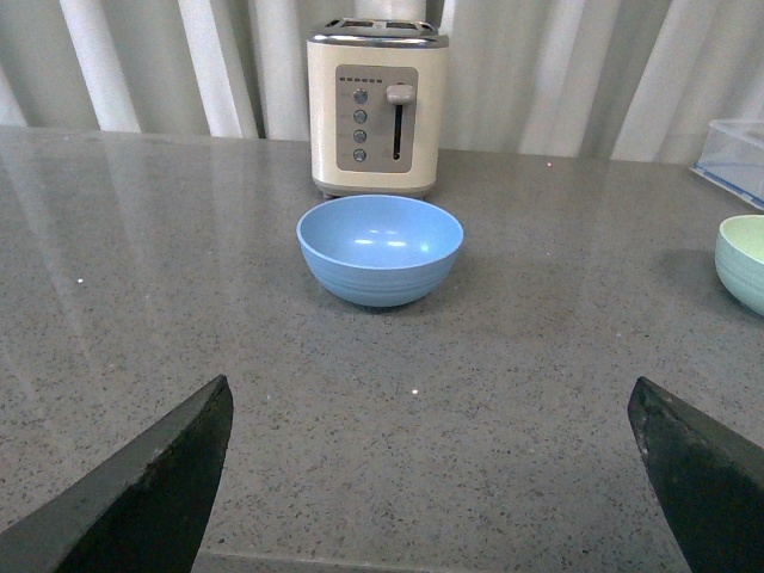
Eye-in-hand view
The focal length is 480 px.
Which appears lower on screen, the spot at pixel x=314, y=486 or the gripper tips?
The spot at pixel x=314, y=486.
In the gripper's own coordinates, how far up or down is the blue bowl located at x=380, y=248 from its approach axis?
Down 4.7 inches.
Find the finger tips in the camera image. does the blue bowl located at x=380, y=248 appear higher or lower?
Higher.
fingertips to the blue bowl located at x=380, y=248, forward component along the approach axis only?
13.1 inches.
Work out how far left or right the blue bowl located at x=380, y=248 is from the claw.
Left 0.4 inches.
